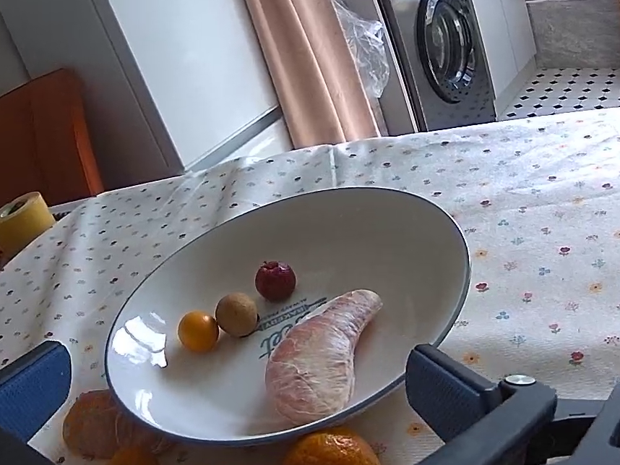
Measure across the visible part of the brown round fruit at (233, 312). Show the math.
Actual span ~ 2.5 cm
Edges: (217, 304), (257, 324)
Span in the image = sqrt((257 - 217)**2 + (324 - 304)**2) = 45 px
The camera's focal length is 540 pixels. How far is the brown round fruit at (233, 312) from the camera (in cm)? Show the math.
Depth = focal length * actual span / span in the image = 540 * 2.5 / 45 = 30.0 cm
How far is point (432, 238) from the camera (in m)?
0.279
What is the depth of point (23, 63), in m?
1.369
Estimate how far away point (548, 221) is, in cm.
29.2
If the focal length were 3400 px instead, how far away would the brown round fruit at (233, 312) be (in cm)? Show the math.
Depth = focal length * actual span / span in the image = 3400 * 2.5 / 45 = 188.9 cm
